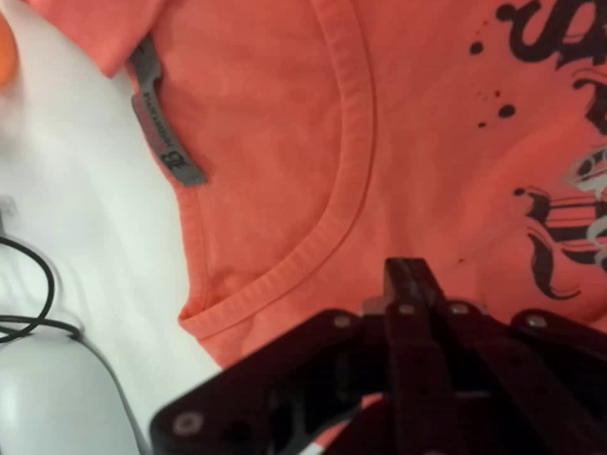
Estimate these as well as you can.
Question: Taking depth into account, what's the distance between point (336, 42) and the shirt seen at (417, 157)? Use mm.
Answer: 52 mm

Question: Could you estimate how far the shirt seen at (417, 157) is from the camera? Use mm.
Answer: 179 mm

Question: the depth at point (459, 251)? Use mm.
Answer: 188 mm

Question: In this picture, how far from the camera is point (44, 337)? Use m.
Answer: 0.290 m

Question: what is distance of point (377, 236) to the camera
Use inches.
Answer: 7.7 in

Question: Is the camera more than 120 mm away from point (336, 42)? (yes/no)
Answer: Yes

